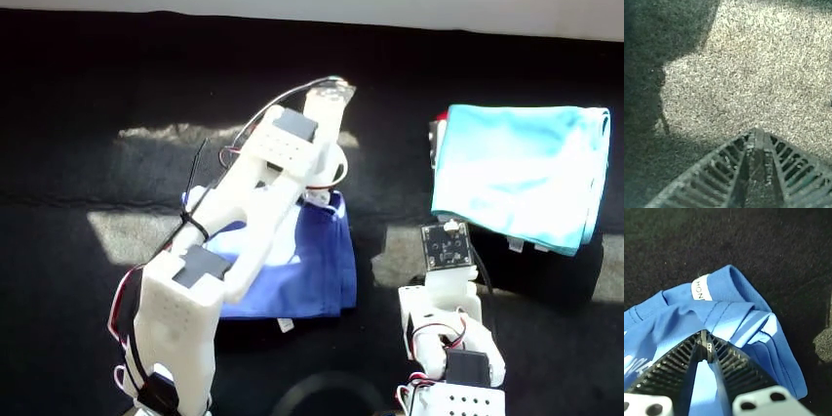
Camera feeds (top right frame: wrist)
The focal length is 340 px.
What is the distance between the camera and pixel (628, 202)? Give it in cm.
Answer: Maybe 15.0 cm.
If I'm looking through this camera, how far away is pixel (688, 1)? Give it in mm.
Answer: Estimated at 163 mm.
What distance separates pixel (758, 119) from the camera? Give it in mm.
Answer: About 153 mm.
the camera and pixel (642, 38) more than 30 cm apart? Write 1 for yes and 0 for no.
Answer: 0
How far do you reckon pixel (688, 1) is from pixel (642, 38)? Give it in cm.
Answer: Roughly 2.8 cm.
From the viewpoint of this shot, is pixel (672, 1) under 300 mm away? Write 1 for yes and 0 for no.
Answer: 1
